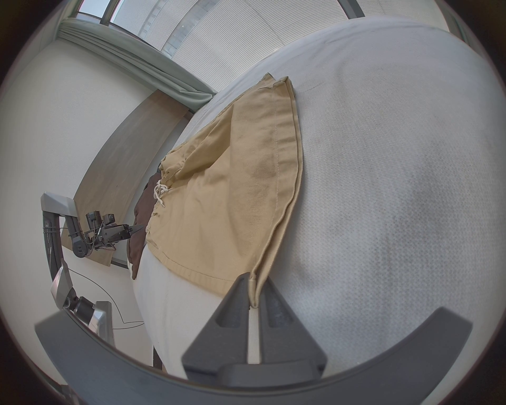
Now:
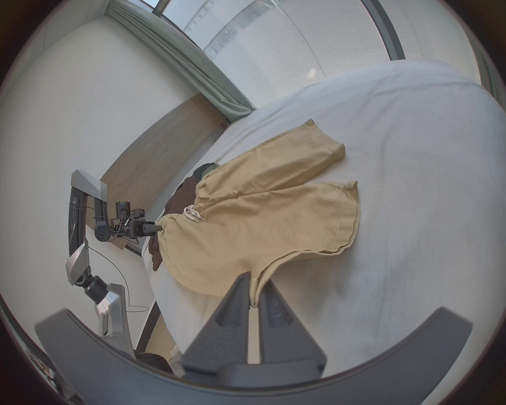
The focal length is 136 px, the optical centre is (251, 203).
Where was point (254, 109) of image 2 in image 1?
[215, 93]
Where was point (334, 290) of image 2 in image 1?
[296, 274]
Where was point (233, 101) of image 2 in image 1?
[192, 90]
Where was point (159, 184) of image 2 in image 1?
[131, 191]
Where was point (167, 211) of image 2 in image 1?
[136, 215]
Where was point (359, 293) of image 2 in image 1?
[343, 275]
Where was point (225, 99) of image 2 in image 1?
[184, 89]
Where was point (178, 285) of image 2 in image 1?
[147, 290]
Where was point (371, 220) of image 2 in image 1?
[340, 147]
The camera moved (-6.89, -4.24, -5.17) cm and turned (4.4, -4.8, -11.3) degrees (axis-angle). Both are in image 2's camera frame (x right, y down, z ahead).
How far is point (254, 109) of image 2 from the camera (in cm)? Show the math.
In image 1: (215, 93)
Lens distortion: too large to triangulate
Estimated depth ≈ 113.7 cm
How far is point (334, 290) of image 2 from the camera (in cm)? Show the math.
In image 1: (296, 274)
Lens distortion: too large to triangulate
Estimated depth ≈ 12.2 cm
